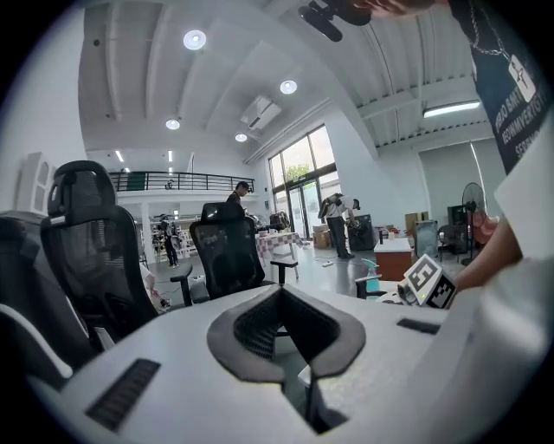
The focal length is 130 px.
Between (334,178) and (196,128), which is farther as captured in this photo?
(196,128)

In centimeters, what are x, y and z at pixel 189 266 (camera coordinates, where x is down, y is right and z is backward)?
(26.1, -50.9, -64.1)

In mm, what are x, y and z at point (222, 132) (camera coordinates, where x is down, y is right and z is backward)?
(-4437, -2822, -5528)

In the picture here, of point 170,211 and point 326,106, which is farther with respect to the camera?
point 170,211

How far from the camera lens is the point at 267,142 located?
5332mm

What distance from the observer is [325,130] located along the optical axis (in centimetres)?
427.4

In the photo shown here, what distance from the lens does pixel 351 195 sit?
3728 millimetres

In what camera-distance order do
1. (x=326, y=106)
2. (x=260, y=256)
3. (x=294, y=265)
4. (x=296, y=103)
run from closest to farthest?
(x=294, y=265)
(x=260, y=256)
(x=326, y=106)
(x=296, y=103)

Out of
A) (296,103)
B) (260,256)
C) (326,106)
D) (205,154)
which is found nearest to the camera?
(260,256)

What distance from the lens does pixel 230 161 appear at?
246.10 inches

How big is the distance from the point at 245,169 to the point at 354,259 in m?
6.55

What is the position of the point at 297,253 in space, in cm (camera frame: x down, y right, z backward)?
(93.5, 53.7, -365.2)

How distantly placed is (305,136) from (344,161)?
219.2 centimetres

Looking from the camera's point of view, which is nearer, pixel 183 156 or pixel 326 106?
pixel 326 106

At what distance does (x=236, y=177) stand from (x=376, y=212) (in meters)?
6.18

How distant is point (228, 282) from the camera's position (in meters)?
0.89

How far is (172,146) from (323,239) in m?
7.36

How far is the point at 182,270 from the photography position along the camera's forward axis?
588 millimetres

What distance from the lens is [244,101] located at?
397.4cm

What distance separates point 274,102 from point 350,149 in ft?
10.35

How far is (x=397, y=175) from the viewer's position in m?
2.73

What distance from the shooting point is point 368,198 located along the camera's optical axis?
133.50 inches

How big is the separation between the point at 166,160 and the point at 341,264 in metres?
7.71
